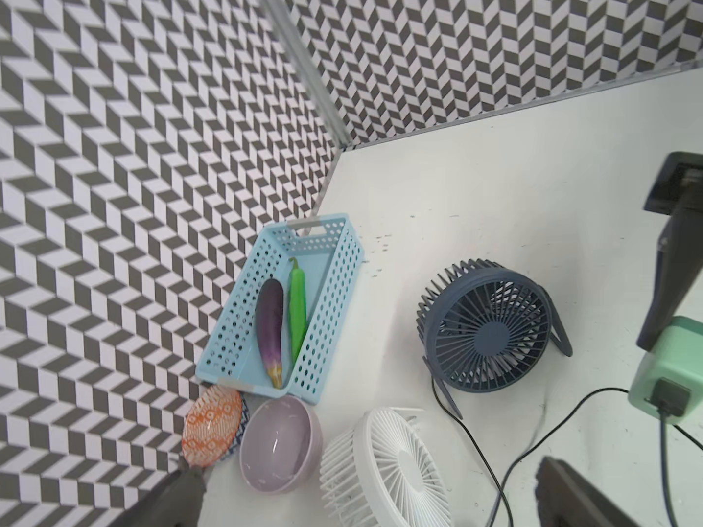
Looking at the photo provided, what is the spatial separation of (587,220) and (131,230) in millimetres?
618

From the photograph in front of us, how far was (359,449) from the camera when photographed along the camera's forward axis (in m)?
0.271

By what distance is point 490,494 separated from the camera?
0.333 m

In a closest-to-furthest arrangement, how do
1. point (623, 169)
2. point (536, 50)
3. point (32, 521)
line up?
1. point (32, 521)
2. point (623, 169)
3. point (536, 50)

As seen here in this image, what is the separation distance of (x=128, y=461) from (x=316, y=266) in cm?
40.2

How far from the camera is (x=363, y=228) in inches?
24.08

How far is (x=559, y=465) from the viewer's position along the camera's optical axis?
86 millimetres

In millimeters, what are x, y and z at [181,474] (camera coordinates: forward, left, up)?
(74, 41, -48)

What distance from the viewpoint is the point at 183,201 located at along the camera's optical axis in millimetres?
525

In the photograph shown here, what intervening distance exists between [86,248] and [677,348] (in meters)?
0.568

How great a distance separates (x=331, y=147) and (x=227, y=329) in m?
0.486

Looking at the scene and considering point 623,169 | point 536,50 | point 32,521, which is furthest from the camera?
point 536,50

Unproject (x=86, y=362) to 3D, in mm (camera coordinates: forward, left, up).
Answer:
(399, 349, -122)

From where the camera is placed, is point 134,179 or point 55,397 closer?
point 55,397

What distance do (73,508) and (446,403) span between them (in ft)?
1.609

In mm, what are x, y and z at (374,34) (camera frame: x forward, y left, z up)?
(636, -40, 395)

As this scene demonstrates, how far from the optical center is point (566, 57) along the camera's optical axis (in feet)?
1.900

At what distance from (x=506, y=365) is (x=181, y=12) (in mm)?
656

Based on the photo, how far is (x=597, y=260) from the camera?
16.37 inches

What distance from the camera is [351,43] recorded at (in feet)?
2.169

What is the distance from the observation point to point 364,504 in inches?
10.26

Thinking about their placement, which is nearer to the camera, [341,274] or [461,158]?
[341,274]

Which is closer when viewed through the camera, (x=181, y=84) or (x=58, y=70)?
(x=58, y=70)
